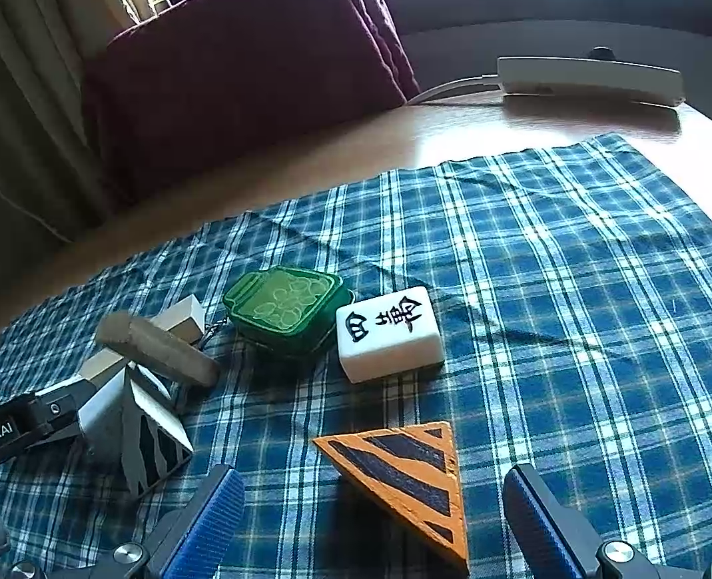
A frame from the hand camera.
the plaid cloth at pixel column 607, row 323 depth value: 14.6 centimetres.
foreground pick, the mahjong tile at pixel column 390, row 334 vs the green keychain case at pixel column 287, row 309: The mahjong tile.
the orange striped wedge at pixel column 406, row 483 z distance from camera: 9.9 centimetres.
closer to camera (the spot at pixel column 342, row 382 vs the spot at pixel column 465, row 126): The spot at pixel column 342, row 382.
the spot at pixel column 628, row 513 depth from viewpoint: 9.2 centimetres.
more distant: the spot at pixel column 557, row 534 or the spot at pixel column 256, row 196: The spot at pixel column 256, row 196.
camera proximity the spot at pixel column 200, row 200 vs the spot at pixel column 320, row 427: The spot at pixel column 320, row 427.
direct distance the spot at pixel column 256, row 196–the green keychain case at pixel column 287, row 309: 19.4 centimetres.
